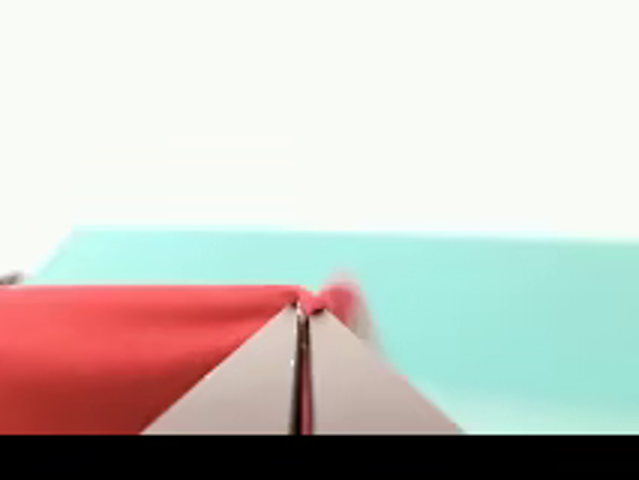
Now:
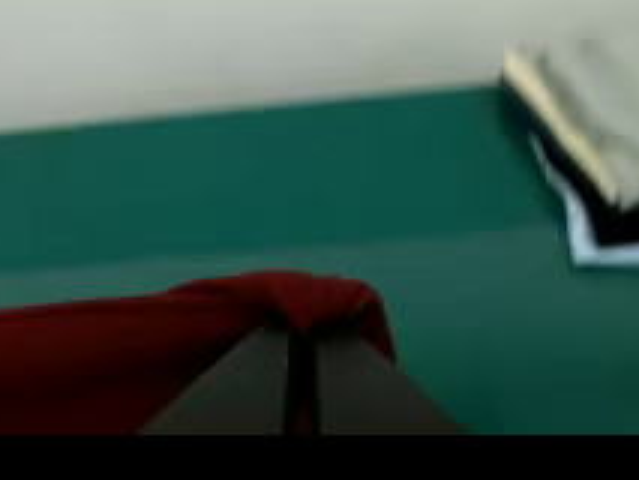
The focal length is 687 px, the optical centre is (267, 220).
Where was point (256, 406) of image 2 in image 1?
on the gripper
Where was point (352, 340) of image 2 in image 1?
on the gripper
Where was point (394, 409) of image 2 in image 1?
on the gripper
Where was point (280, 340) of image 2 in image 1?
on the gripper
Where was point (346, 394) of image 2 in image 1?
on the gripper
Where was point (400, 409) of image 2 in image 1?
on the gripper
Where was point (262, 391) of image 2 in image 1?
on the gripper
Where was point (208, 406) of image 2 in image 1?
on the gripper
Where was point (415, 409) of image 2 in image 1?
on the gripper
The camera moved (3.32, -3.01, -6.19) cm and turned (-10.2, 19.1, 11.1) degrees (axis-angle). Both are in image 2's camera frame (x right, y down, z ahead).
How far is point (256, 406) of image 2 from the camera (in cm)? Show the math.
Same point in image 1: it moves with the camera, so can't triangulate
Depth by eye ≈ 11.2 cm
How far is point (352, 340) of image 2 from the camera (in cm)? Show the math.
Same point in image 1: it moves with the camera, so can't triangulate
Depth by eye ≈ 14.1 cm
